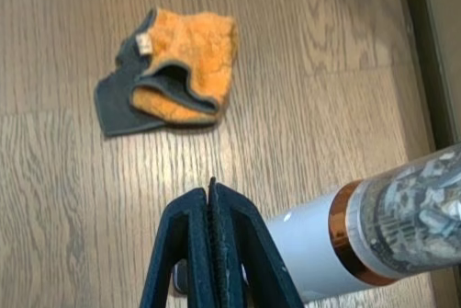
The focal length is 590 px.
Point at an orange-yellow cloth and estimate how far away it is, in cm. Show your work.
Location: (193, 39)
Edge pixels: (150, 58), (231, 77)
Span in pixels = √((231 - 150)² + (77 - 58)²) = 83 px
True span ≈ 8.3 cm
Depth = focal length × true span / span in pixels = 590 × 8.3 / 83 = 59.0 cm
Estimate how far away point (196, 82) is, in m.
0.588
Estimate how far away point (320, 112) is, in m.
0.627
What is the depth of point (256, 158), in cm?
62.1
